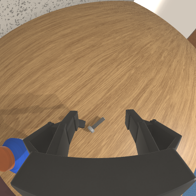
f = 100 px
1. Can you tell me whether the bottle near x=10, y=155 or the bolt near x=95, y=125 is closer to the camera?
bottle
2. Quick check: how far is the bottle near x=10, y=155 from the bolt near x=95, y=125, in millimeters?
157
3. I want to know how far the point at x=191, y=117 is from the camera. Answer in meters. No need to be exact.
0.26
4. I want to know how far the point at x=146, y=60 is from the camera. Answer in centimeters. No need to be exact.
32
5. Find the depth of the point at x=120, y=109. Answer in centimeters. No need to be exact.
23
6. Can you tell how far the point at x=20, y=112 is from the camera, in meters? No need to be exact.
0.19
